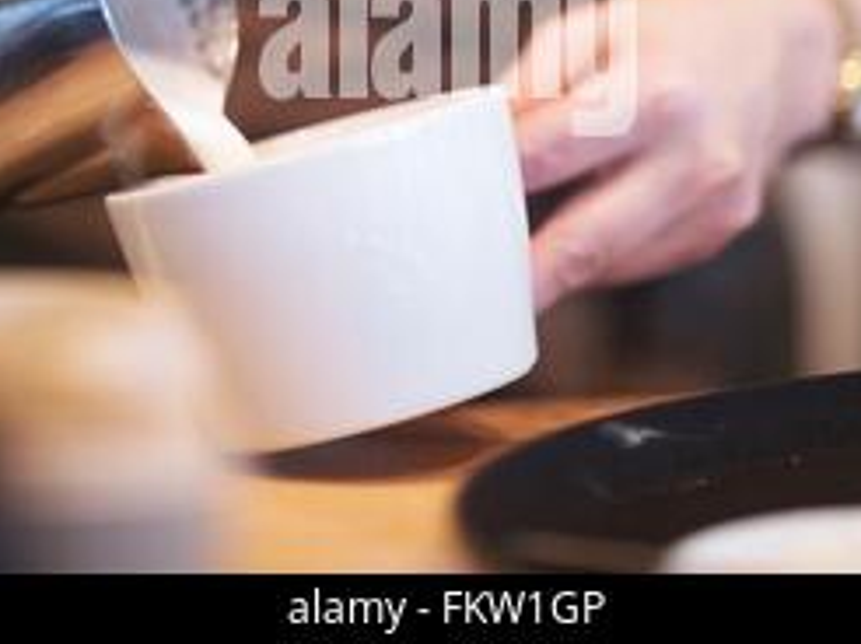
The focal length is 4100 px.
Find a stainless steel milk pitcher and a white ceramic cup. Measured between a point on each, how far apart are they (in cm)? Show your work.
Stainless steel milk pitcher: at (1, 36), depth ≈ 96.1 cm
White ceramic cup: at (351, 267), depth ≈ 96.1 cm
Offset across the image ≈ 9.8 cm
Depth offset = 96.1 − 96.1 = 0.0 cm
Distance = √(offset across the image² + depth offset²) = √(9.8² + 0.0²) = 9.8 cm
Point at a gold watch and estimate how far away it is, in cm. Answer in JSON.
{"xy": [852, 64], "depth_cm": 119.2}
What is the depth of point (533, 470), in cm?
94.9
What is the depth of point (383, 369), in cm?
97.1
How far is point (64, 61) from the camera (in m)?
0.96
